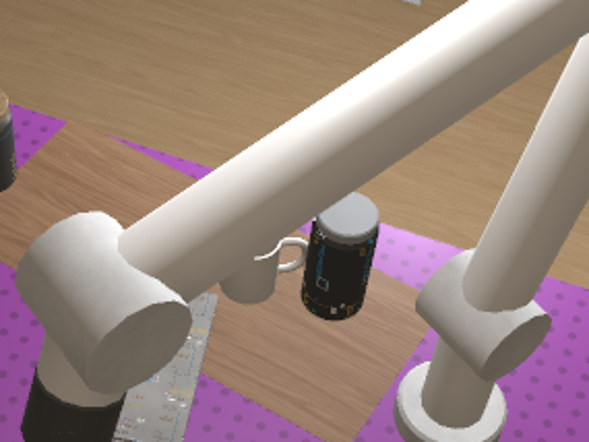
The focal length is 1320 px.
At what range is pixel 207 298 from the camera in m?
1.525

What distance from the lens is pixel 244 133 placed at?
9.140 feet

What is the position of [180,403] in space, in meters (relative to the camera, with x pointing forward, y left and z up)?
(1.425, 0.123, -0.198)

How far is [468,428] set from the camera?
141.2 cm

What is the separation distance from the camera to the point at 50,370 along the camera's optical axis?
0.938 meters

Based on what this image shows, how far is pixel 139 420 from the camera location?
1.405 m

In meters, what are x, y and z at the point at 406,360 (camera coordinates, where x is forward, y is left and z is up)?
(1.506, -0.126, -0.158)

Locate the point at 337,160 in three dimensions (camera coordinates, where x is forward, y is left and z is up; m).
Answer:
(0.940, -0.030, 0.043)

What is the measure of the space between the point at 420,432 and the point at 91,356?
0.602 metres

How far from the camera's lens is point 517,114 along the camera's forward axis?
2900 millimetres

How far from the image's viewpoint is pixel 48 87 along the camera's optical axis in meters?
2.823

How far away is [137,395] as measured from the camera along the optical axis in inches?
56.15

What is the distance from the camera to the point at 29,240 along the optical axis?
1.569 meters
